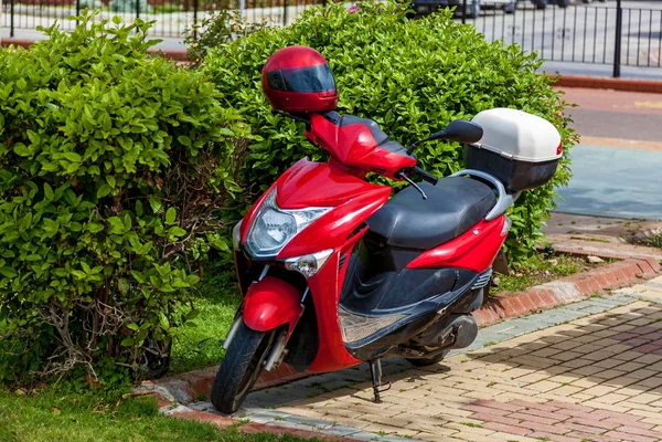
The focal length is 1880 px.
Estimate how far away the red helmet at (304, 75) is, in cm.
828.7
